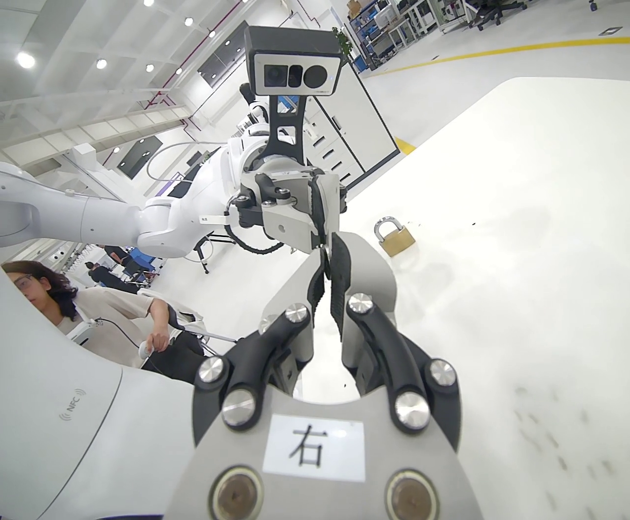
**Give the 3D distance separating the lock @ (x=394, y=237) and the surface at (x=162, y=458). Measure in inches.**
Around 16.7 in

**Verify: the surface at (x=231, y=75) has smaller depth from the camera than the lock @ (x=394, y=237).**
No

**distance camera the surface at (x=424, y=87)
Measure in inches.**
Around 115.2 in

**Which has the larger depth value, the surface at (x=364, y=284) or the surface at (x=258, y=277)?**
The surface at (x=258, y=277)

